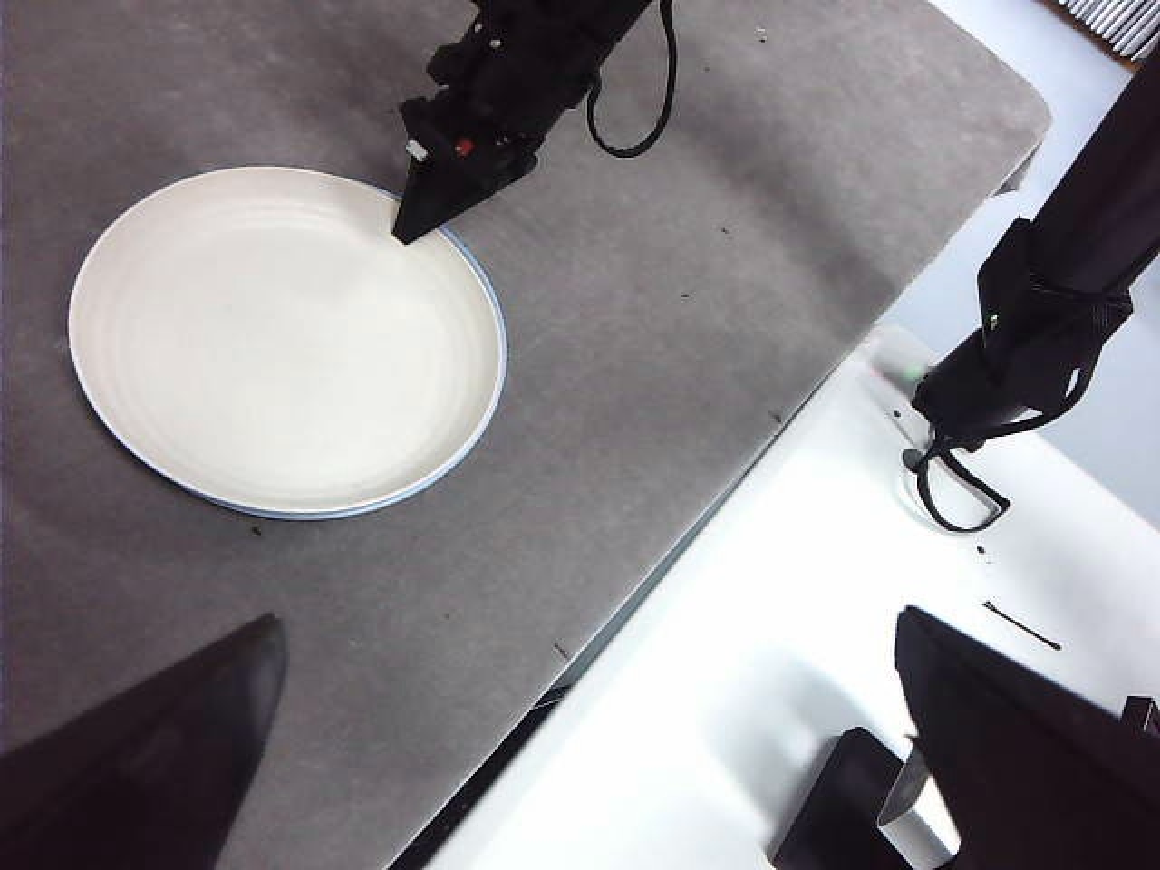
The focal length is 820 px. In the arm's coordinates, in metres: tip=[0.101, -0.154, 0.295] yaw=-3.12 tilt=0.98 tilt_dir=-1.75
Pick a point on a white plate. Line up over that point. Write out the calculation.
White plate: pixel (299, 363)
Spot straight below the gripper: (414, 867)
Offset right in the image: about -0.089 m
Offset up in the image: about 0.239 m
Image right, in the arm's axes = (cos(yaw), sin(yaw)) = (cos(-3.12), sin(-3.12)) = (-1.000, -0.022)
Image up, in the arm's axes = (-sin(yaw), cos(yaw)) = (0.022, -1.000)
Move = offset right * image right + offset up * image up = -0.089 * (-1.000, -0.022) + 0.239 * (0.022, -1.000) = (0.094, -0.237) m
New position = tip + move = (0.101, -0.154) + (0.094, -0.237) = (0.195, -0.391) m
Distance to move = sqrt(0.094^2 + (-0.237)^2) = 0.255 m
Lined up before the move (within 0.02 m)? 0.255 >= 0.02, so no
